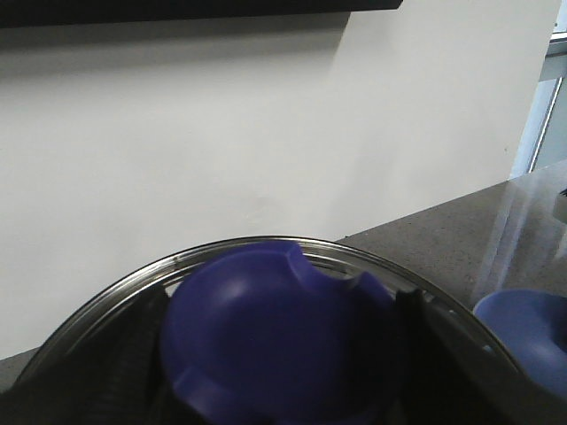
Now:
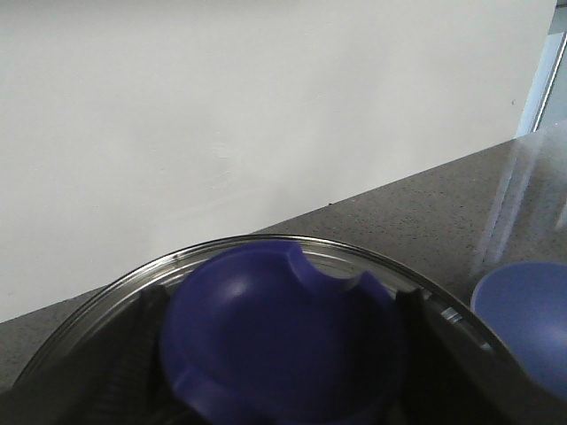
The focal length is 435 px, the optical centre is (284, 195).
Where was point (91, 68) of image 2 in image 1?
[167, 128]
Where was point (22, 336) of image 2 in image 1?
hidden
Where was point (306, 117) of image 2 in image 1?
[328, 163]
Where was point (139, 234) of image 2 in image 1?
hidden
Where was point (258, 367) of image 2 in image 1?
moved
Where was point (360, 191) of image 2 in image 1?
[371, 226]
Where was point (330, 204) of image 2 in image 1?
[346, 236]
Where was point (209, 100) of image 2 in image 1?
[252, 150]
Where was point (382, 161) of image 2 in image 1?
[391, 200]
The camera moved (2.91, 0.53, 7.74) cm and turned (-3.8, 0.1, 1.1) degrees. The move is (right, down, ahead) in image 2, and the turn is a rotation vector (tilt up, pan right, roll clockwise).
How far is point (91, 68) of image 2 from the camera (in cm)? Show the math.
Match in image 1: (167, 128)
Lens distortion: small
Without the rotation = (167, 128) rotated by (3.8, -0.1, -1.1) degrees = (163, 100)
Parallax in x = 163 - 91 = 72 px
Pixels from centre = 163 - 284 = -121 px
Depth = (focal length * move right - pixels from centre * move ahead) / parallax = (435 * 2.91 - (-121) * 7.74) / 72 = (1265.85 - (-936.54)) / 72 = 2202.39 / 72 = 30.6 cm
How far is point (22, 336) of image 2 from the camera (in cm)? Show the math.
Match in image 1: hidden, so can't triangulate
Depth ~ 35.9 cm
